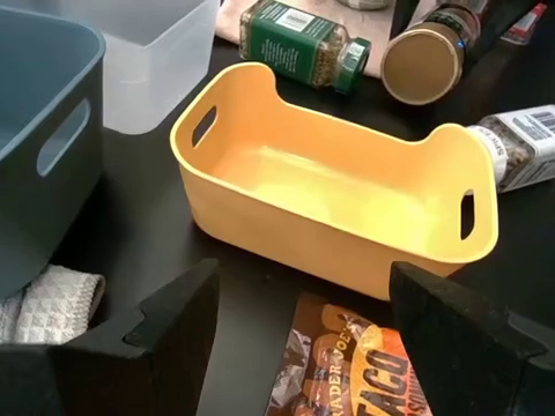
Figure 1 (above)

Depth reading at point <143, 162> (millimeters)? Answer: 243 mm
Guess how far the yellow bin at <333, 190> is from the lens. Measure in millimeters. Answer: 248 mm
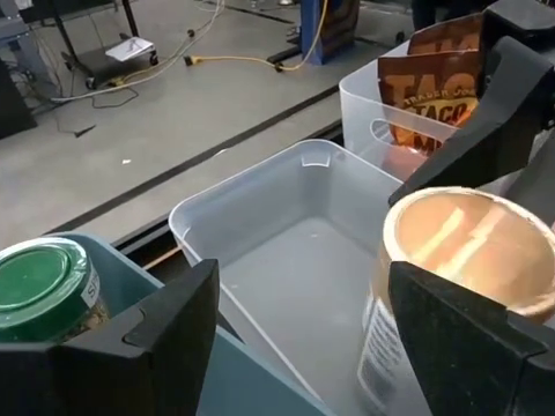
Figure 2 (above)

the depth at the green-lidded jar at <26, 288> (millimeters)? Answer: 129 mm
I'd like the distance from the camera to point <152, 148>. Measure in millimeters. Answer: 1984 mm
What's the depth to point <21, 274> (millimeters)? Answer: 134 mm
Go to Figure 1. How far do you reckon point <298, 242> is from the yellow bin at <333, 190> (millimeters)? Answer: 83 mm
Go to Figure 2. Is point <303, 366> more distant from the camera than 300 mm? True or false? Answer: False
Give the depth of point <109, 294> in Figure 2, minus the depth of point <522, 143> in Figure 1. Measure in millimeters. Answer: -48 mm
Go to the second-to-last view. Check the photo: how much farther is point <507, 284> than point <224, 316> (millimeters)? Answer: 40 mm
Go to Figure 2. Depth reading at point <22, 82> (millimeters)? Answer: 2430 mm
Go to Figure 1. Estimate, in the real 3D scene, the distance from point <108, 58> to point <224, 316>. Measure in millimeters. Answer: 153 mm
